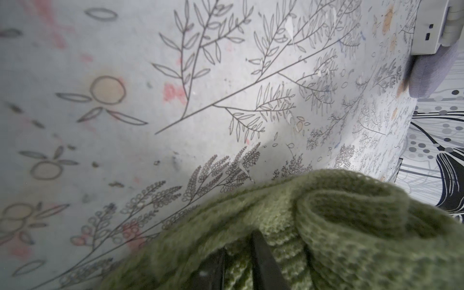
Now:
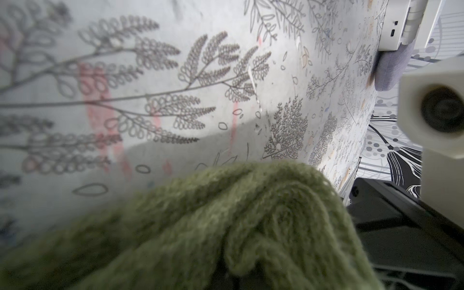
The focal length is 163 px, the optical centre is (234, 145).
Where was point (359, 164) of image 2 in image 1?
[401, 166]
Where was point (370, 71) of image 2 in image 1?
[401, 79]
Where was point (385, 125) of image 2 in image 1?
[433, 122]
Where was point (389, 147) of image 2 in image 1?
[439, 148]
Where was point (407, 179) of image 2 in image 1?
[462, 184]
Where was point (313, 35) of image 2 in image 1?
[306, 103]
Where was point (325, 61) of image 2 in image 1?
[326, 111]
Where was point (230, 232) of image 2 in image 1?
moved
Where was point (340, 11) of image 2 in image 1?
[340, 62]
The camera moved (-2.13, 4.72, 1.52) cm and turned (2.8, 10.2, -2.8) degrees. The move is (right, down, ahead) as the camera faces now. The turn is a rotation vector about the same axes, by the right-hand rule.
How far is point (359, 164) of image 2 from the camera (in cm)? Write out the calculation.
Match in image 1: (401, 166)
Lens distortion: small
Corrected for the turn = (401, 166) rotated by (-2.8, -10.2, 2.8) degrees = (350, 177)
Shift in y = 177 - 164 = 13 px
Pixels from centre = 177 - 145 = 32 px
Depth = (focal length * move down - pixels from centre * move ahead) / shift = (163 * 4.72 - 32 * 1.52) / 13 = (769.36 - 48.64) / 13 = 720.72 / 13 = 55.4 cm
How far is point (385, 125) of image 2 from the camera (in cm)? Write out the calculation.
Match in image 1: (433, 122)
Lens distortion: small
Corrected for the turn = (433, 122) rotated by (-2.8, -10.2, 2.8) degrees = (373, 141)
Shift in y = 141 - 125 = 16 px
Pixels from centre = 141 - 145 = -4 px
Depth = (focal length * move down - pixels from centre * move ahead) / shift = (163 * 4.72 - (-4) * 1.52) / 16 = (769.36 - (-6.08)) / 16 = 775.44 / 16 = 48.5 cm
